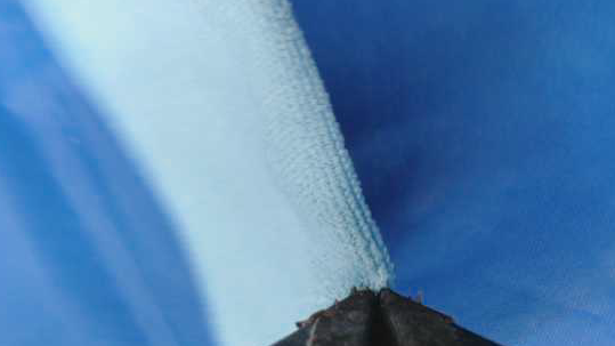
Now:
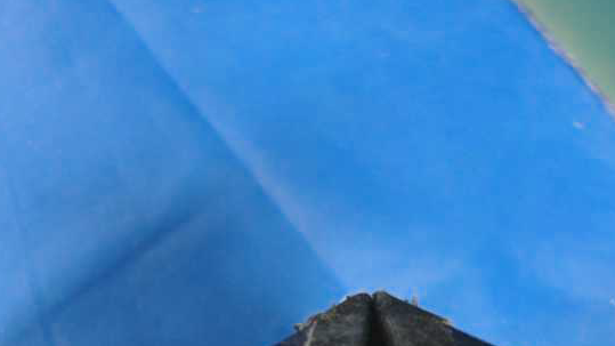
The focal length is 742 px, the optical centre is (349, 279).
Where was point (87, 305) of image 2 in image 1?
out of view
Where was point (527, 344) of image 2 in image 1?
out of view
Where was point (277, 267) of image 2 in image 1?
out of view
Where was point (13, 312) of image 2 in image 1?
out of view
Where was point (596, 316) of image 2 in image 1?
out of view
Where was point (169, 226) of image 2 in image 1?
out of view
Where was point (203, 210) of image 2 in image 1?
out of view
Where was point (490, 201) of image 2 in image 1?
out of view
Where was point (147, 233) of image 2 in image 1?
out of view
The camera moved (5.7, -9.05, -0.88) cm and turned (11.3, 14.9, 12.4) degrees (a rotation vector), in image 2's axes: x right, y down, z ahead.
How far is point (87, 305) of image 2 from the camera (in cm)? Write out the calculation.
In image 1: out of view, so can't triangulate
Depth by eye ≈ 31.4 cm
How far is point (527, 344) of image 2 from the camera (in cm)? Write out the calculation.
In image 1: out of view, so can't triangulate
Depth by eye ≈ 34.2 cm
